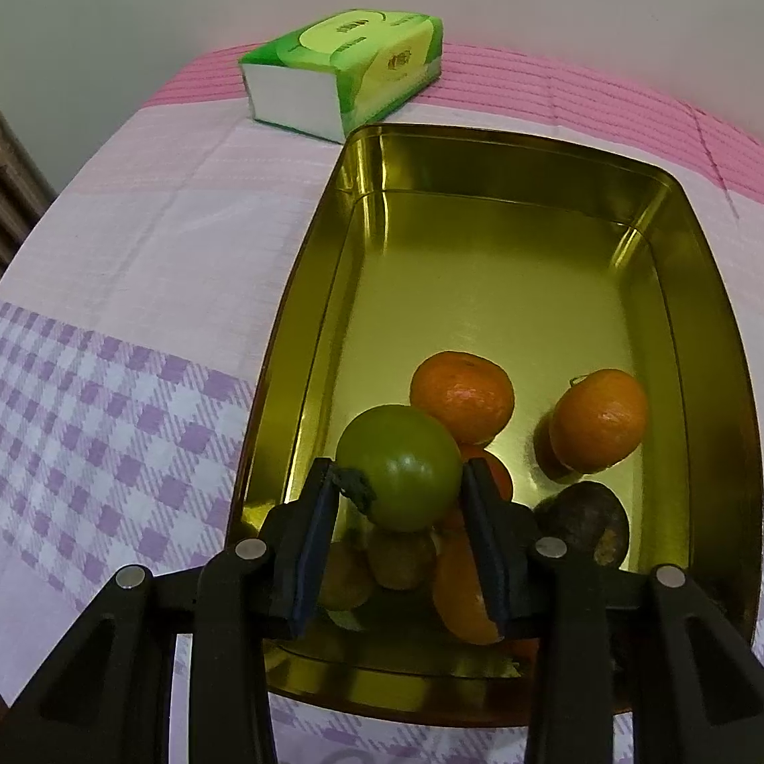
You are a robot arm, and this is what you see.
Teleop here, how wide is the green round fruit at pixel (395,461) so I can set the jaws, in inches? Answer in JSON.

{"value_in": 1.4}

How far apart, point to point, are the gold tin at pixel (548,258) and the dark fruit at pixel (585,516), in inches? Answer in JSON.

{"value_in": 5.2}

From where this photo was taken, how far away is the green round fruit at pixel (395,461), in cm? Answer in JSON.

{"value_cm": 10.2}

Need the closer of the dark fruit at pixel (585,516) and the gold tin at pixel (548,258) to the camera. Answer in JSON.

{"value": "dark fruit"}

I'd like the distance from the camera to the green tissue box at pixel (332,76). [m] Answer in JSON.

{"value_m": 0.206}

